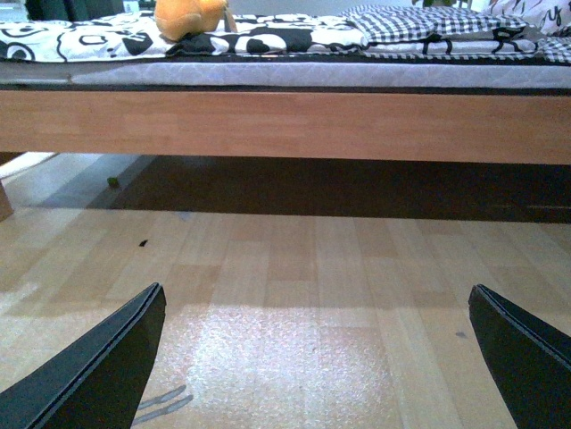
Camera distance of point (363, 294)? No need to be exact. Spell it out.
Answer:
Eighty-eight centimetres
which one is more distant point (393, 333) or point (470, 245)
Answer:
Point (470, 245)
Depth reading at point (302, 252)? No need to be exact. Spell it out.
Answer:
One hundred two centimetres
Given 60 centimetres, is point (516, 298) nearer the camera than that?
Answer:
Nope
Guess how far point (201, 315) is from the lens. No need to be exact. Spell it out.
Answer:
Eighty-two centimetres
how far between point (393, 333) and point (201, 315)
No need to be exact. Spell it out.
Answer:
Forty-three centimetres
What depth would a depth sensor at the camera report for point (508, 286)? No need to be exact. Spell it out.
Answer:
Ninety-one centimetres
